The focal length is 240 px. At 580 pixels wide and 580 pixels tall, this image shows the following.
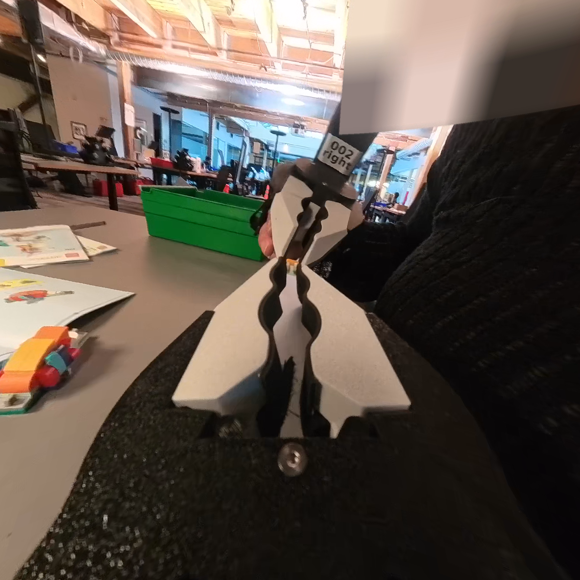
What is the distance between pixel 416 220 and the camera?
358 millimetres

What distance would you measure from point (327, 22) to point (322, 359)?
621.4 cm

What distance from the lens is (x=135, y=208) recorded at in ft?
14.004

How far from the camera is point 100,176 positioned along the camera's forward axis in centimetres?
485.0

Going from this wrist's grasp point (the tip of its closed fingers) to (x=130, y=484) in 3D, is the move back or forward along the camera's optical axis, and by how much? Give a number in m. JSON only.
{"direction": "back", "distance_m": 0.106}

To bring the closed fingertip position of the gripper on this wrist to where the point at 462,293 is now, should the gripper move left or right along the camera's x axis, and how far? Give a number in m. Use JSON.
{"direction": "right", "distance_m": 0.111}

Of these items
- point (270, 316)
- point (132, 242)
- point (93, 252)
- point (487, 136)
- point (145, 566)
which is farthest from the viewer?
point (132, 242)

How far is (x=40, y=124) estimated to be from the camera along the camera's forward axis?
13.069ft

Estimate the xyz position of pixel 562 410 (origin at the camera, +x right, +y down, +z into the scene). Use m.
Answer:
(0.111, 0.049, 0.099)

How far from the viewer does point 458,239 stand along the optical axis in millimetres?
185

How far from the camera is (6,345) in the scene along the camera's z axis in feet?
0.656

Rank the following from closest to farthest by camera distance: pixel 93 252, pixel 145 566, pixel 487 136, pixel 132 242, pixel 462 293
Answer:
pixel 145 566 → pixel 462 293 → pixel 487 136 → pixel 93 252 → pixel 132 242

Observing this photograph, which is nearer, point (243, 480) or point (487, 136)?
point (243, 480)

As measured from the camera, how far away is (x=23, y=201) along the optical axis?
162.6cm

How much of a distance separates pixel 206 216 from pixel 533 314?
1.623ft

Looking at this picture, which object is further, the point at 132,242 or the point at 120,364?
the point at 132,242

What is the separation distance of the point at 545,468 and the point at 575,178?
14.3 centimetres

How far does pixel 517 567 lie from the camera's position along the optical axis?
38 mm

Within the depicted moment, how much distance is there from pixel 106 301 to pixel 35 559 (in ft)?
0.929

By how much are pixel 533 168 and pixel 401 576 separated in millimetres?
214

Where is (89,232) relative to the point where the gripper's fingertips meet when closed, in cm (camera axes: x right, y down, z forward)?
(-40.5, -10.2, 34.0)

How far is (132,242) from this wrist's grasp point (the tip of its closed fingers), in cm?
46.8

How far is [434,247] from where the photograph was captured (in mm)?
205

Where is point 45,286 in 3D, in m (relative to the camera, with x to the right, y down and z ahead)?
(-0.279, -0.004, 0.277)

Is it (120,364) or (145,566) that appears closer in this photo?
(145,566)

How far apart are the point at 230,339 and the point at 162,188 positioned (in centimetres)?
59.9

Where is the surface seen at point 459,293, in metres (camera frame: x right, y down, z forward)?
(0.110, 0.002, 0.159)
